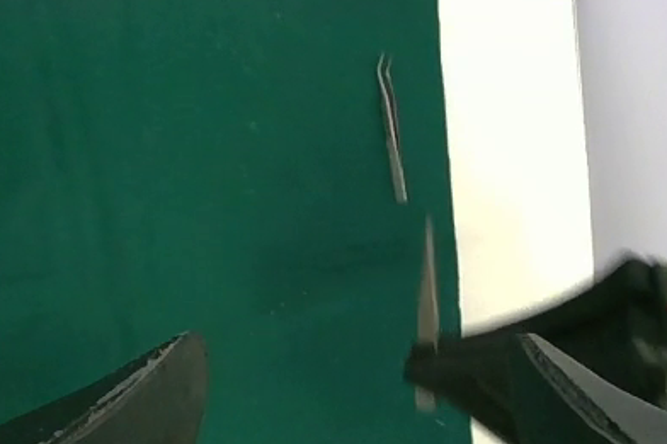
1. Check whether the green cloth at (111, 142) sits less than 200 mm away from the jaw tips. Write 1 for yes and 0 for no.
0
